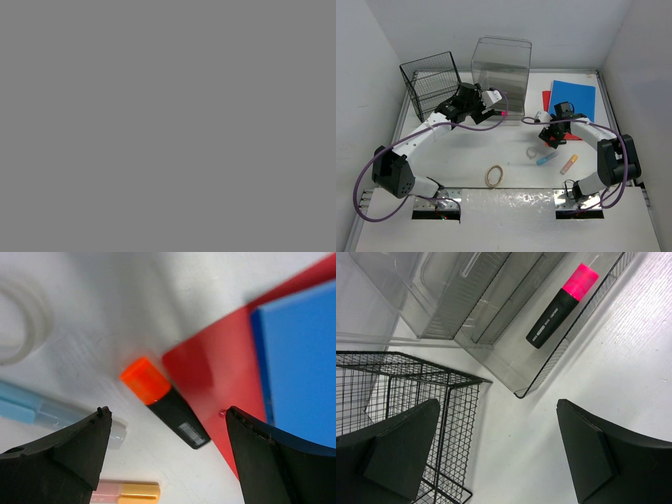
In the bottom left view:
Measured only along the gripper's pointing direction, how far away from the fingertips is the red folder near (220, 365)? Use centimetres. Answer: 3.8 cm.
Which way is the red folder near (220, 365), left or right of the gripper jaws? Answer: Right, no doubt.
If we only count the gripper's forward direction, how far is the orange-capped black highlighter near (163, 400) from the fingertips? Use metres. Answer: Something like 0.014 m.
